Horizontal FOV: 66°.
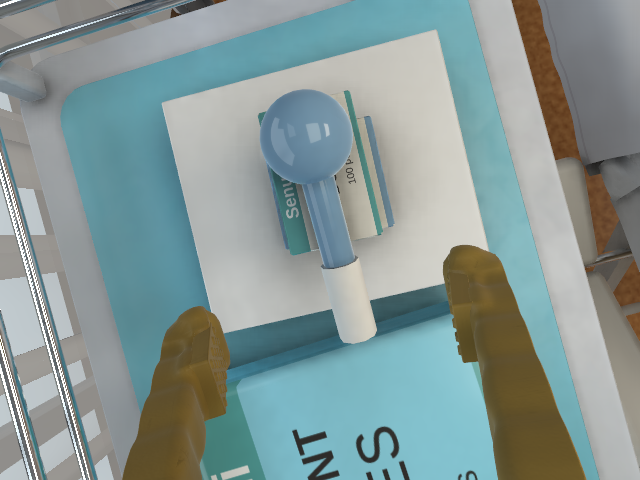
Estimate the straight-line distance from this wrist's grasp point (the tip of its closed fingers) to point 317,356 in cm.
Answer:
20.6

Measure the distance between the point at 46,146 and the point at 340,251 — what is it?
0.325m

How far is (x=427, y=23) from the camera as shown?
409mm

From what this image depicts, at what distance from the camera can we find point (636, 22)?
598mm

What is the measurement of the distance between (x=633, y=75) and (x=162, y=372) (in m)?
0.693

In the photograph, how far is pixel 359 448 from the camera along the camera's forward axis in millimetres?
361

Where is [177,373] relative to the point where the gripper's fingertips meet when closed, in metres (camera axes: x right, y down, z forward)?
(-0.044, 0.012, -0.037)

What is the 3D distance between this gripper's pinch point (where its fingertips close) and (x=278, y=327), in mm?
261

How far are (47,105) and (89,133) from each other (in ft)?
0.159

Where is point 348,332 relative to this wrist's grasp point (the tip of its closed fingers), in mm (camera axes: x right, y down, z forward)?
(11, 27, 101)

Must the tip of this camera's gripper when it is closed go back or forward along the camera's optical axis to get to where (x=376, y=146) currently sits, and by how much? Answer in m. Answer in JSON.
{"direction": "forward", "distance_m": 0.151}

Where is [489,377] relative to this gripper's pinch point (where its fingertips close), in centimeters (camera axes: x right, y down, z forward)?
(3.0, 0.3, -7.3)

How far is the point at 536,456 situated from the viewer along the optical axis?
0.247 feet

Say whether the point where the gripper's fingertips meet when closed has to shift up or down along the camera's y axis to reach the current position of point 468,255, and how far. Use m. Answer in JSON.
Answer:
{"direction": "up", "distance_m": 0.020}

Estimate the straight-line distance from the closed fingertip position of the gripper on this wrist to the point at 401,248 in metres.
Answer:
0.194

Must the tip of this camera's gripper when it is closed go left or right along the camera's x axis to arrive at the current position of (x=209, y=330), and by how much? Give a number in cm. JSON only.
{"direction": "left", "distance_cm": 4.0}

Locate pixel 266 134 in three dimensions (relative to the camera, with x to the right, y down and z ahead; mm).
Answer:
(-26, -52, 240)

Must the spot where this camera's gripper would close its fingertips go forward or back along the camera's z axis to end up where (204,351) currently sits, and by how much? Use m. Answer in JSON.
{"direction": "back", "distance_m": 0.029}

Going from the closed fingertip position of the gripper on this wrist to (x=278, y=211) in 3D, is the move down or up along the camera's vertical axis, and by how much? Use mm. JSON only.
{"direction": "up", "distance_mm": 44}

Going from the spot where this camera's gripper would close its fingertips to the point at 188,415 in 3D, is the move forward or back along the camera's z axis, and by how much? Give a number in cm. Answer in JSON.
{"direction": "back", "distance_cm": 5.5}
